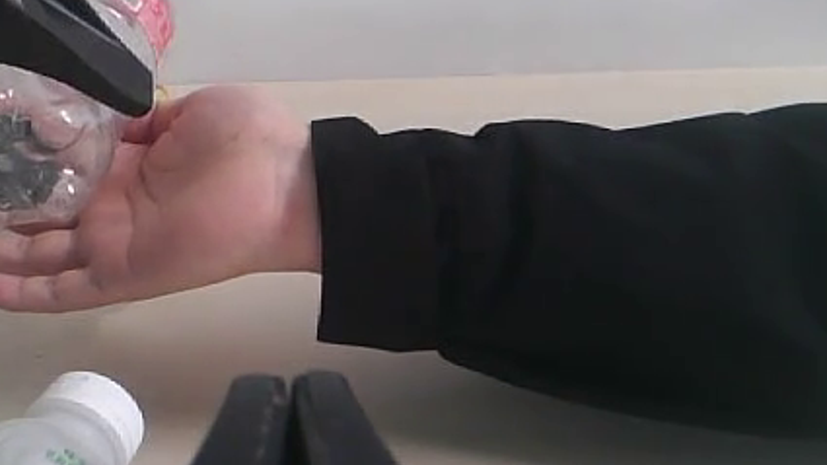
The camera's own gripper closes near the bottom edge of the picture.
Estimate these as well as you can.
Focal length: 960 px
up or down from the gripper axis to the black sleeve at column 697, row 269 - Down.
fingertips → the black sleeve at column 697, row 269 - 9.5 inches.
